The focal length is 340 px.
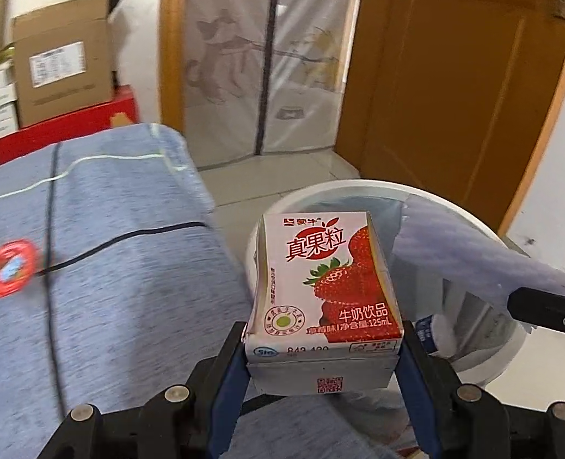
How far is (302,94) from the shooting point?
1.403 metres

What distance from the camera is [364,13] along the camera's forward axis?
1163 mm

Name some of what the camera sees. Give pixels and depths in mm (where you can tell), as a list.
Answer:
- orange door (470, 41): 667 mm
- white trash bin (329, 193): 341 mm
- red round lid (10, 269)
- strawberry milk carton (326, 285): 114 mm
- blue checked tablecloth (111, 296): 209 mm

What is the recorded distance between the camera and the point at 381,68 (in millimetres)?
1152

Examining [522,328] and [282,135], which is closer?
[522,328]

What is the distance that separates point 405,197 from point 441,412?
0.310 m

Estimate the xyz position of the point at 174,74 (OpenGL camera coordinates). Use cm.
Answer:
(-32.3, 44.6, -86.1)

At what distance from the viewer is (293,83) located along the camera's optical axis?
53.16 inches

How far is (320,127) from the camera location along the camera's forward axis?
5.092ft

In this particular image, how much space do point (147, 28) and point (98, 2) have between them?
0.744ft

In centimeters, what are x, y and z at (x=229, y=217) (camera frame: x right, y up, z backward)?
(-19.0, 4.4, -118.6)

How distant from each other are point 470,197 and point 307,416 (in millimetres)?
783

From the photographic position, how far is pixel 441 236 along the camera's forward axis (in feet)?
0.536

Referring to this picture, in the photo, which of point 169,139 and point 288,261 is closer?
point 288,261

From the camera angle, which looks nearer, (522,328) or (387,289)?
(387,289)

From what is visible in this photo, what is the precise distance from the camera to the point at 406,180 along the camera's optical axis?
1.079m

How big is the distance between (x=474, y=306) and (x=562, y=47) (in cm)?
56.2

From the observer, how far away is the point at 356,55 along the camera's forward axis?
1290 mm
